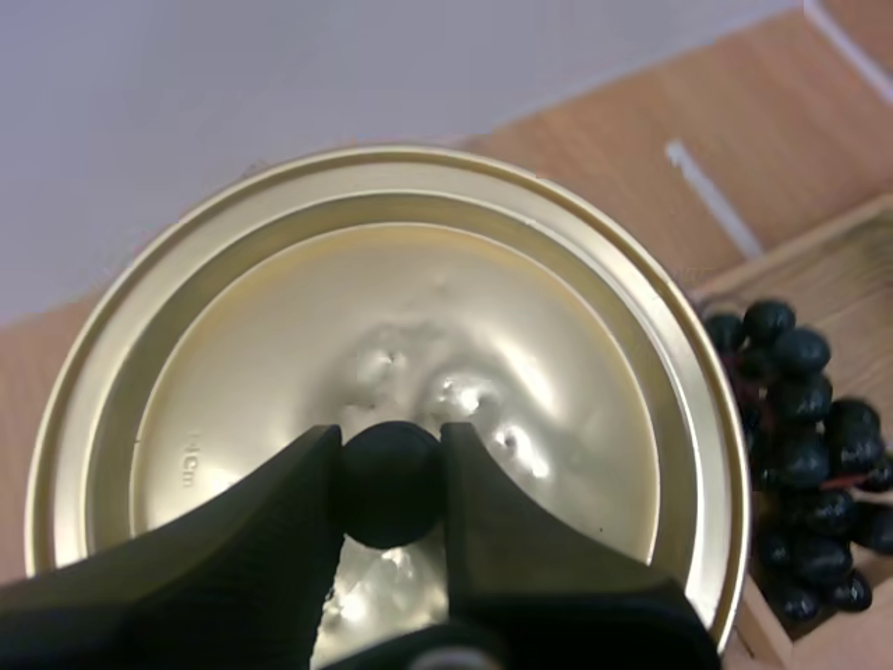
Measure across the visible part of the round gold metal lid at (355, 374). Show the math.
True size ≈ 17.4 cm
Opposite edges: (76, 344), (735, 416)
Apparent size = sqrt((735 - 76)^2 + (416 - 344)^2) = 663 px
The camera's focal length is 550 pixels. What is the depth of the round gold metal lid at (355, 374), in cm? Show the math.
Depth = focal length * true size / apparent size = 550 * 17.4 / 663 = 14.4 cm
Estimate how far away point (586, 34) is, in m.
0.360
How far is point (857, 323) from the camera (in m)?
0.294
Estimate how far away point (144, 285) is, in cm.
14.5
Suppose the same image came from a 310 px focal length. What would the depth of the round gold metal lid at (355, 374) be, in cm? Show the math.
Depth = focal length * true size / apparent size = 310 * 17.4 / 663 = 8.1 cm
